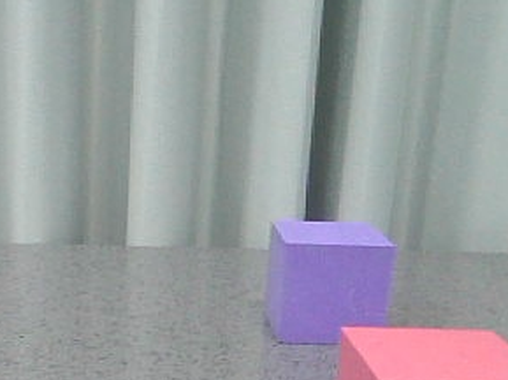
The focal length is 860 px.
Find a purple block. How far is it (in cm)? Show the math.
Pixel: (331, 268)
Edges: (268, 280), (389, 284)
Apparent size = sqrt((389 - 268)**2 + (284 - 280)**2) = 121 px
Physical size ~ 6.8 cm
Depth = focal length * physical size / apparent size = 860 * 6.8 / 121 = 48.3 cm
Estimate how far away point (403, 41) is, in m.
0.666
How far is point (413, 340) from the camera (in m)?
0.324
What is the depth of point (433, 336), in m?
0.329
